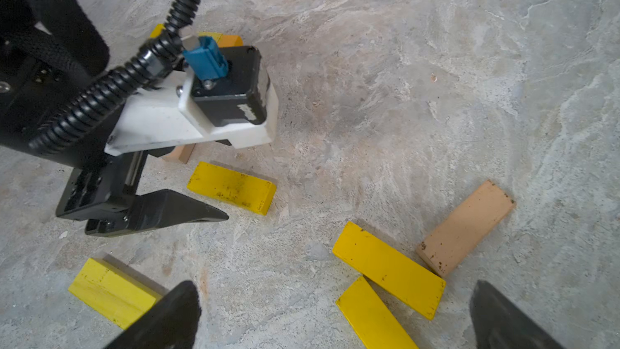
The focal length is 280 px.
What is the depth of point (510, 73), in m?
0.314
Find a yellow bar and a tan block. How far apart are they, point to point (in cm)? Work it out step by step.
Yellow bar: pixel (216, 182), depth ≈ 28.9 cm
Tan block: pixel (486, 206), depth ≈ 24.1 cm
Difference in the image plane ≈ 25.4 cm
Depth difference = 28.9 − 24.1 = 4.8 cm
Total distance = √(difference in the image plane² + depth difference²) = √(25.4² + 4.8²) = 25.8 cm
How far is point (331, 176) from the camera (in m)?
0.288
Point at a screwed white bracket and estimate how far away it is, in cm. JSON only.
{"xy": [161, 120], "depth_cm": 15.1}
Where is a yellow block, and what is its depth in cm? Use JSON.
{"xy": [406, 278], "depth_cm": 22.5}
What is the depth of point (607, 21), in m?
0.328
